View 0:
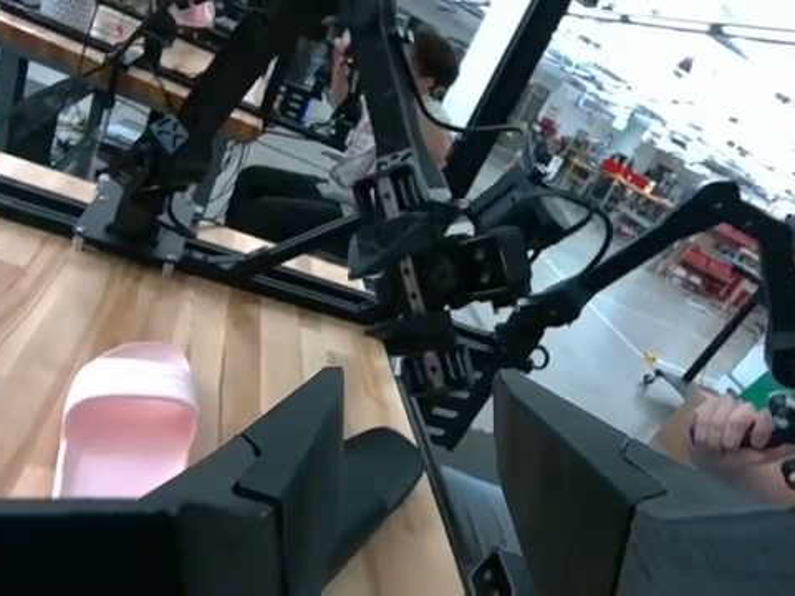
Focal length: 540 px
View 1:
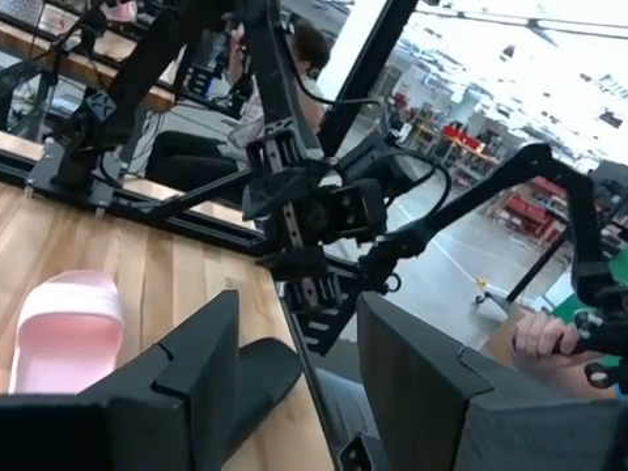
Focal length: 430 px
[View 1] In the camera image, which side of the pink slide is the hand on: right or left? right
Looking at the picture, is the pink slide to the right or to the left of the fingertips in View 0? left
